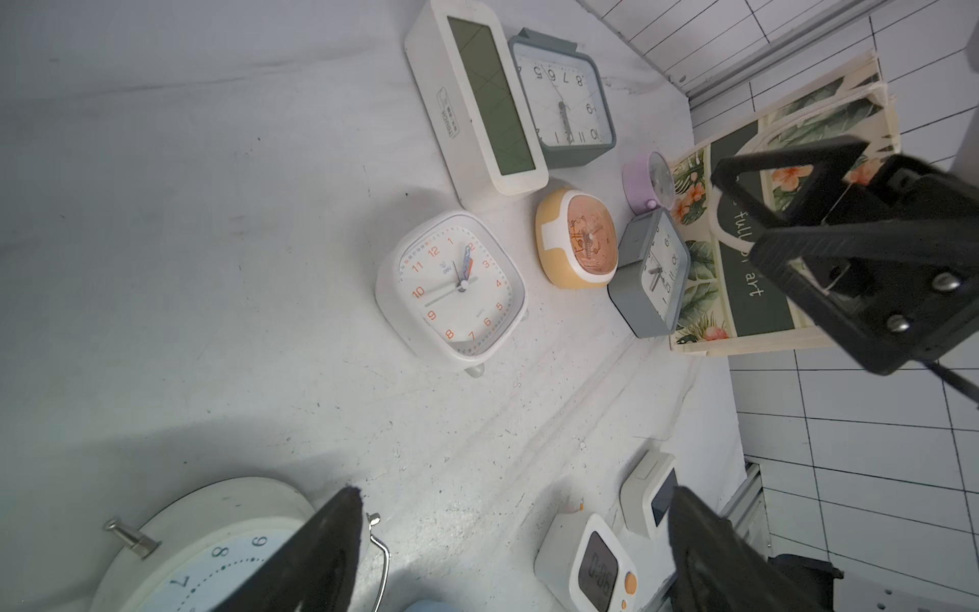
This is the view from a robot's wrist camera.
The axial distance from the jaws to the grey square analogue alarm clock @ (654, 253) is thirty-four centimetres.
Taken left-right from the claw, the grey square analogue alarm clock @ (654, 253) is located eighteen centimetres to the right.
